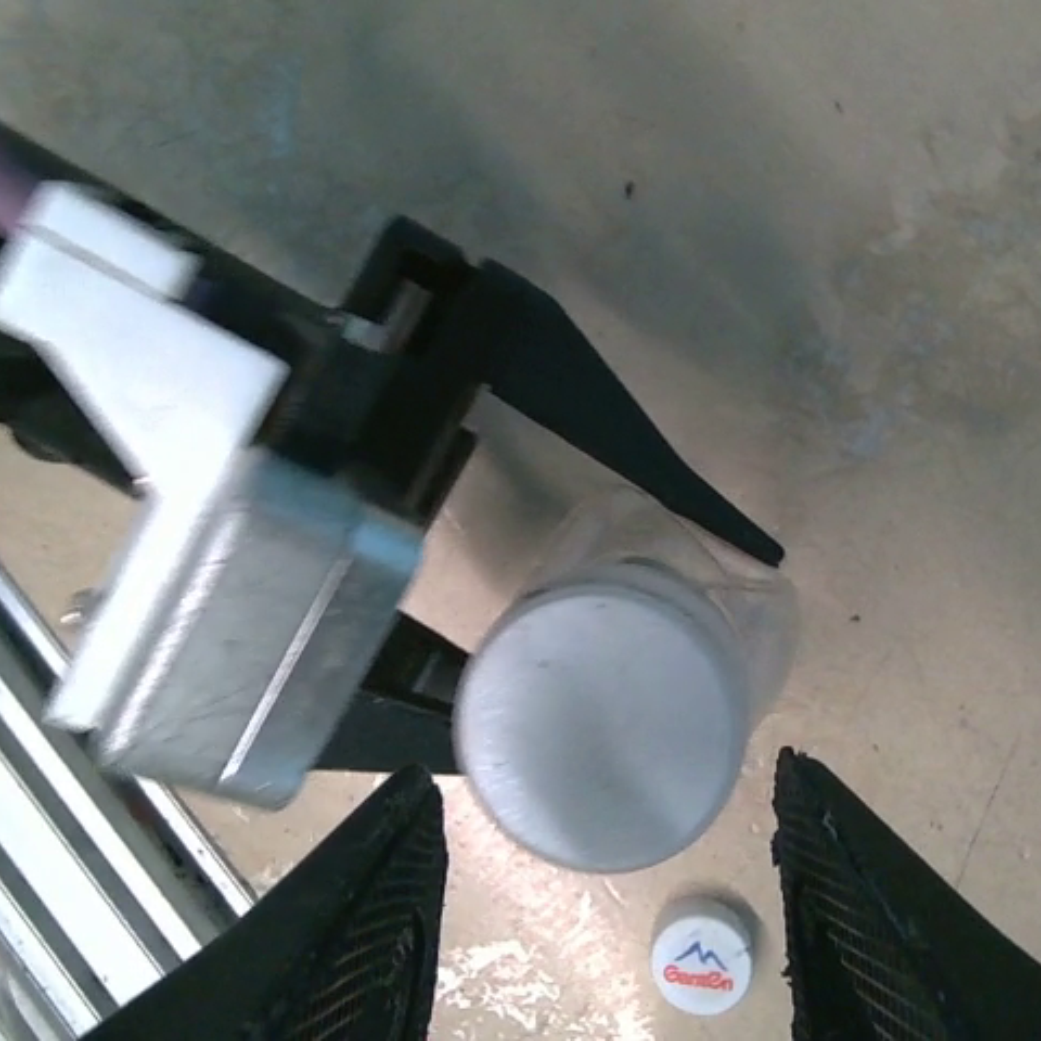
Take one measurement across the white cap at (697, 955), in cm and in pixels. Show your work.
Actual span ~ 3.0 cm
Opposite edges: (654, 952), (751, 961)
Apparent span = sqrt((751 - 654)**2 + (961 - 952)**2) = 97 px
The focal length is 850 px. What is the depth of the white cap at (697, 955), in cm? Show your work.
Distance from the camera = focal length * actual span / apparent span = 850 * 3.0 / 97 = 26.3 cm
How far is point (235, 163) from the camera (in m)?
0.293
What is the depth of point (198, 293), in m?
0.096
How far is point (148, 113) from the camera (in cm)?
29.7
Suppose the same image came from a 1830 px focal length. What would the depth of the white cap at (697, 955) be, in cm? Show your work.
Distance from the camera = focal length * actual span / apparent span = 1830 * 3.0 / 97 = 56.6 cm
